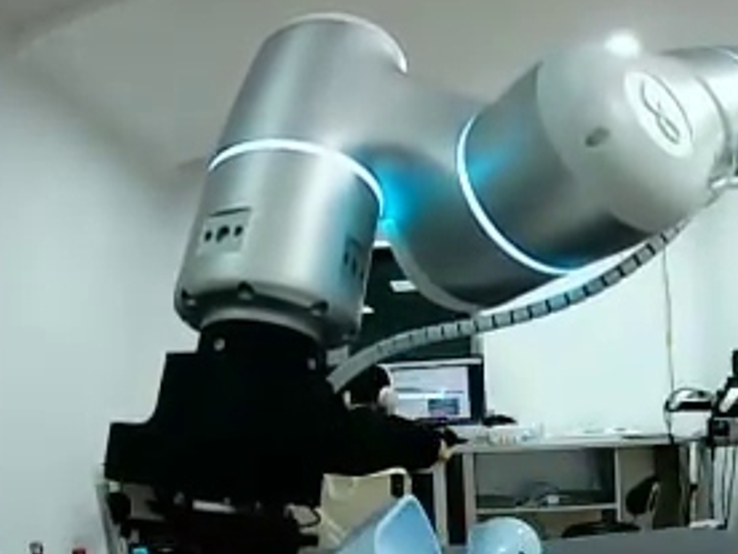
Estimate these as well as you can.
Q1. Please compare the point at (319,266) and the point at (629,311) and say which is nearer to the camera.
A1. The point at (319,266) is nearer.

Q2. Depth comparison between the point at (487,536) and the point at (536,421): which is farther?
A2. the point at (536,421)

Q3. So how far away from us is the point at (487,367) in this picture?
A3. Depth: 9.2 feet.

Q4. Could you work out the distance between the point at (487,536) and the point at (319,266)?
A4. Around 0.6 feet, point to point.

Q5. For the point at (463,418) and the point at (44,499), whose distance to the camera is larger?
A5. Farther: the point at (463,418)

